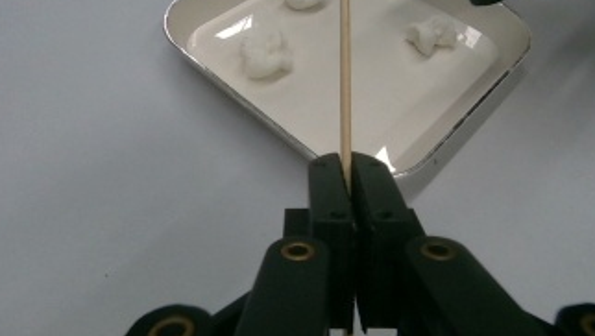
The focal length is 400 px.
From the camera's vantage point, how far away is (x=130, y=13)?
9.01 inches

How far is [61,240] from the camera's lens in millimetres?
154

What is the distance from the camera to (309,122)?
0.616 feet

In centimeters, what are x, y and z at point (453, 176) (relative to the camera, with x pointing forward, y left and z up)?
(17.8, -7.0, -0.4)

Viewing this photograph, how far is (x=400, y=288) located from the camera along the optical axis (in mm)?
71

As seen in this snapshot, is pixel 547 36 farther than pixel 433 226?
Yes

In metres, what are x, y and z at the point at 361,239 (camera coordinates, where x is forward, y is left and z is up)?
(0.081, -0.013, -0.014)

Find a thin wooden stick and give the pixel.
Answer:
[346,54]

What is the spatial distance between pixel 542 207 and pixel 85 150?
200 millimetres

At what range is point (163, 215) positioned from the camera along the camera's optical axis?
16.2cm

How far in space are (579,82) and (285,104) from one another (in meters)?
0.162

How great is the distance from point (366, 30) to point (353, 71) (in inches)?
1.35

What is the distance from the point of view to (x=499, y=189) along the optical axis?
0.175 meters

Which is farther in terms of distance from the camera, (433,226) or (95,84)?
(95,84)

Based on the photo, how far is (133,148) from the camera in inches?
7.03

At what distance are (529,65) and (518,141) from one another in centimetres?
5.9

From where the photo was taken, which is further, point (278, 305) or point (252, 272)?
point (252, 272)

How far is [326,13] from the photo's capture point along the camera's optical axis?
0.232m
